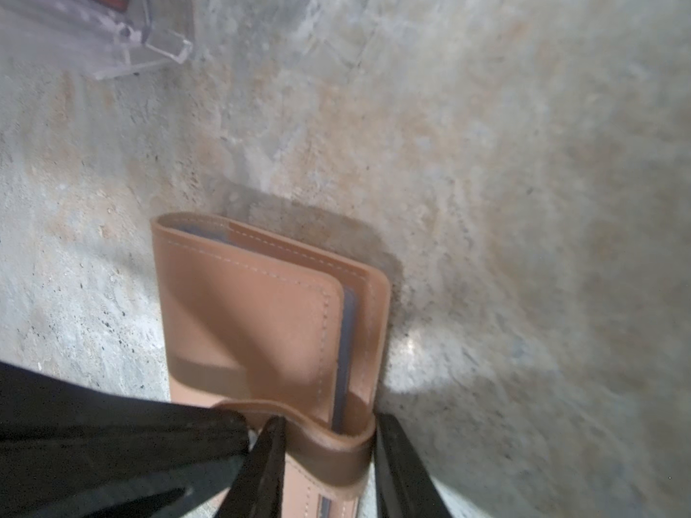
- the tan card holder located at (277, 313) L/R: Left
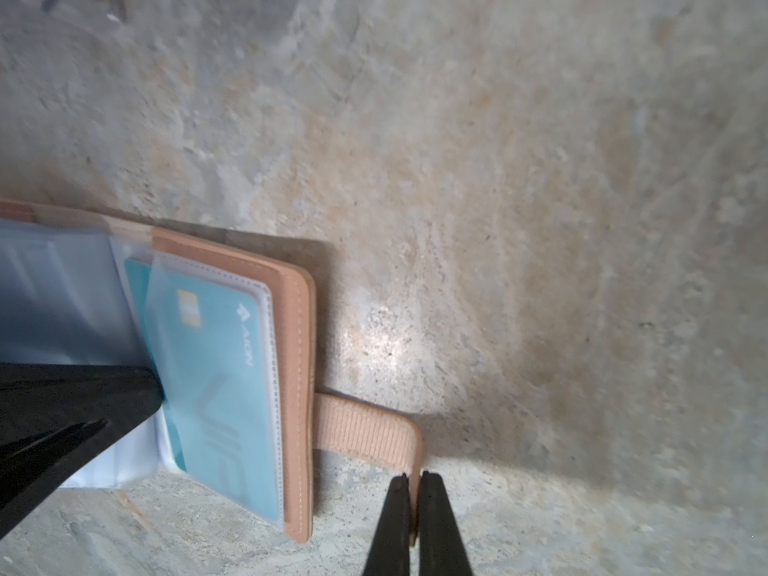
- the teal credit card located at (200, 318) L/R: Left
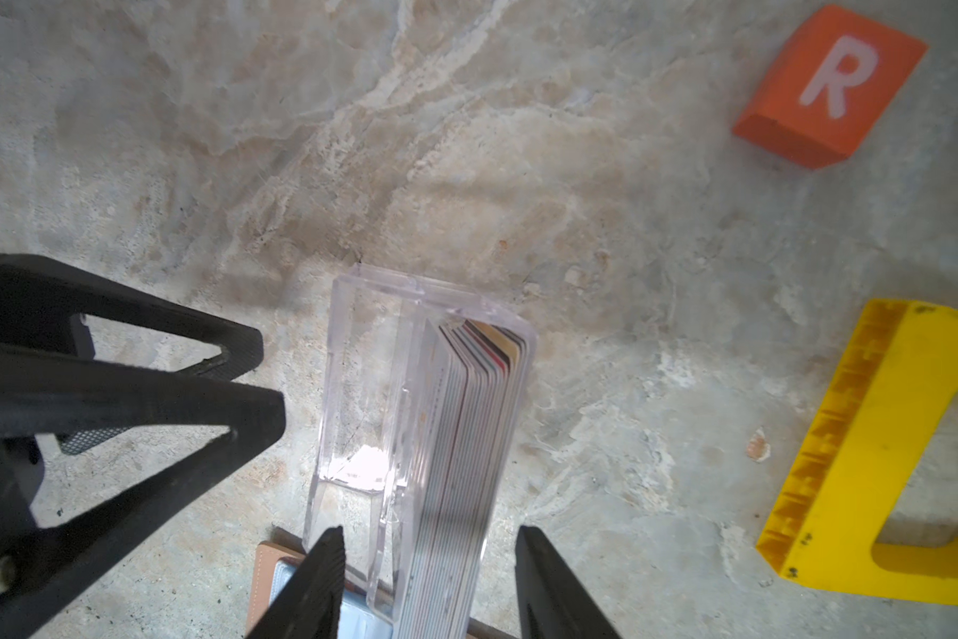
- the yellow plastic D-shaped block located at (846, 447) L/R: Right
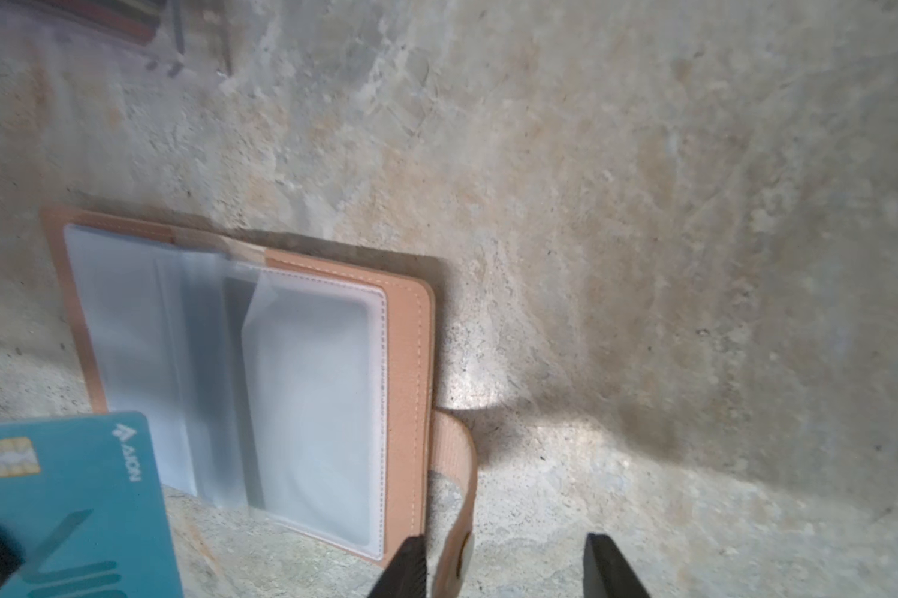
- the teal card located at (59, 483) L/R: Left
